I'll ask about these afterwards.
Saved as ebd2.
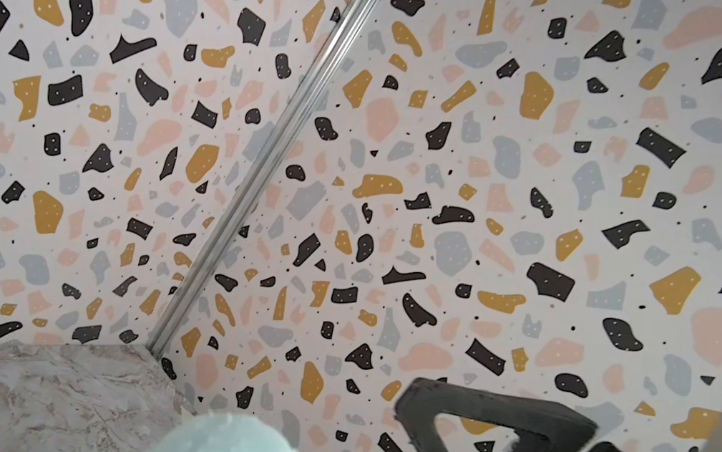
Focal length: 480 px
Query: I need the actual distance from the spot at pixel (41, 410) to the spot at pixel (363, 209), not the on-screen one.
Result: 54.7 cm
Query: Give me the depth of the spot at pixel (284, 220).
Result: 84.0 cm
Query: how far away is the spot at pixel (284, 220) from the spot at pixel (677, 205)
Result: 51.5 cm
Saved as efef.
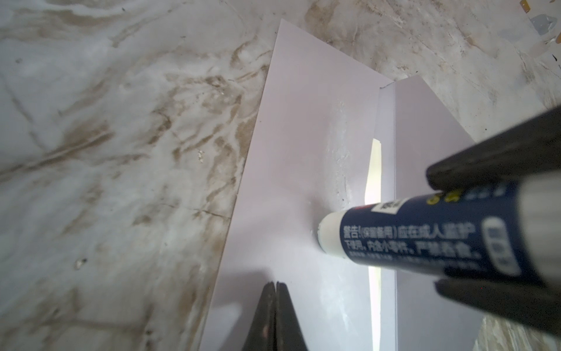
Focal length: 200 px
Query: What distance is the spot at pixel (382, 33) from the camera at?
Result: 18.9 cm
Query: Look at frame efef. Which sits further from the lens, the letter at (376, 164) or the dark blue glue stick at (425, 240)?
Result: the letter
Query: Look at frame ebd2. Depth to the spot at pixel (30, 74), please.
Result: 46.2 cm
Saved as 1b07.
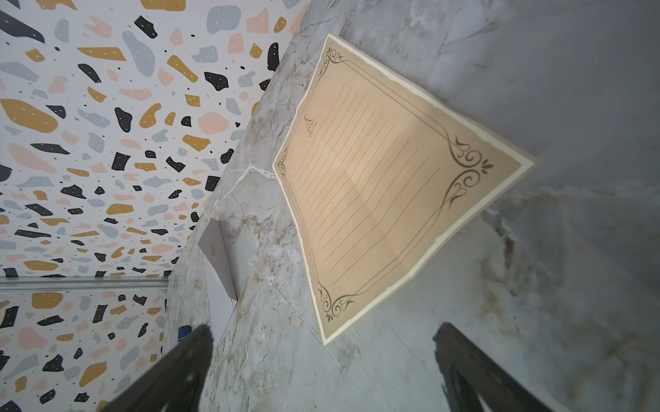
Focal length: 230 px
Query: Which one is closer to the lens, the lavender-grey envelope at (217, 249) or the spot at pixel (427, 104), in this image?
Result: the spot at pixel (427, 104)
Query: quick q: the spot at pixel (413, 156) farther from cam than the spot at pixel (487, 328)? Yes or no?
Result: yes
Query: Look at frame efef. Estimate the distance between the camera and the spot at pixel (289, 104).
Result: 13.1 cm
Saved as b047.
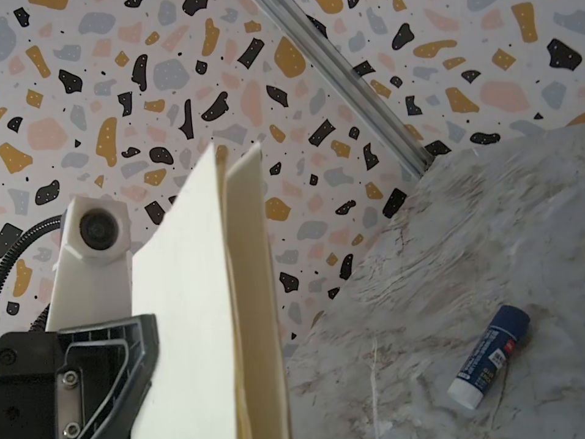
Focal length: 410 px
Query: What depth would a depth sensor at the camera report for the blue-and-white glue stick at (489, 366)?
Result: 41.5 cm
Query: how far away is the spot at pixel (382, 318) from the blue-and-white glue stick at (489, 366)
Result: 19.7 cm
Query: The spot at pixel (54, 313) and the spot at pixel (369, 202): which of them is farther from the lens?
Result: the spot at pixel (369, 202)
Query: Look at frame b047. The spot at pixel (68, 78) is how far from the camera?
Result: 65.4 cm
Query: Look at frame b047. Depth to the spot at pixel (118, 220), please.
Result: 22.0 cm
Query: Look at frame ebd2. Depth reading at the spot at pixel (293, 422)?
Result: 76.3 cm
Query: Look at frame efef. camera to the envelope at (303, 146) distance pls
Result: 12.8 cm
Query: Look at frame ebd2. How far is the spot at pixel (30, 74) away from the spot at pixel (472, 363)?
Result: 65.3 cm
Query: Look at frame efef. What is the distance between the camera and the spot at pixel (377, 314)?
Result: 11.7 cm
